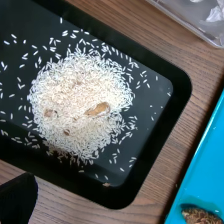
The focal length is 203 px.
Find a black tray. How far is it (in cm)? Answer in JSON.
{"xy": [180, 88], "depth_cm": 25.5}
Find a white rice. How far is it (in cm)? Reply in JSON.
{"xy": [81, 102], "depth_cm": 24.9}
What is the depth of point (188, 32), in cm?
27.0
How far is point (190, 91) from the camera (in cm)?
23.3
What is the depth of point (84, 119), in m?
0.255
